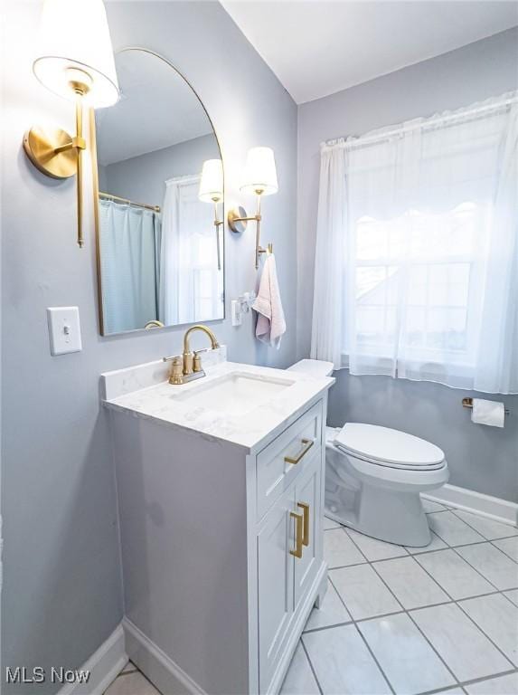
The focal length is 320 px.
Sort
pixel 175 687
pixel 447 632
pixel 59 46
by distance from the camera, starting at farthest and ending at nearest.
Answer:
pixel 447 632, pixel 175 687, pixel 59 46

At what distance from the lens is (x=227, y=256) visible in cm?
144

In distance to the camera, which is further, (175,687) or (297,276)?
(297,276)

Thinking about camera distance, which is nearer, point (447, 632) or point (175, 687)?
point (175, 687)

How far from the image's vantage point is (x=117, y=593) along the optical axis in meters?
1.05

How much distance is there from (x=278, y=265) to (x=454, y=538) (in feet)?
5.73

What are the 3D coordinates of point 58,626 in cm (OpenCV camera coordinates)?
(-56, 78, 88)

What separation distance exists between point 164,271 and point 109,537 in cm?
89

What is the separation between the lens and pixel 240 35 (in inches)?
57.6

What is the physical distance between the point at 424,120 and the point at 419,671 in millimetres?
2355

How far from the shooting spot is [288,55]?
162 cm

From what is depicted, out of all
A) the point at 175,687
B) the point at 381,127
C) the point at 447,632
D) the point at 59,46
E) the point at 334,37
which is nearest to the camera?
the point at 59,46

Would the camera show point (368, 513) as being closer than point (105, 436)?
No

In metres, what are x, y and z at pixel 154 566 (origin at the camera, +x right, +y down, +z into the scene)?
(-0.32, 0.66, 0.95)

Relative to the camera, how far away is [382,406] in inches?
78.6

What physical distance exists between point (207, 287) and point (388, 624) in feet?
4.81

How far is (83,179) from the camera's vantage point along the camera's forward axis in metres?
0.86

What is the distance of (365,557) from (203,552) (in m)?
1.05

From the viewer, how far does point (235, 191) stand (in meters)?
1.45

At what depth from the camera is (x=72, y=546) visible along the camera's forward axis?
0.91m

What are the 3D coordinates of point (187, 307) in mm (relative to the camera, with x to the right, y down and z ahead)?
(-276, -155, 1220)

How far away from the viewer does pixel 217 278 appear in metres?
1.37

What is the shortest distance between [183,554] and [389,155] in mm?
2094
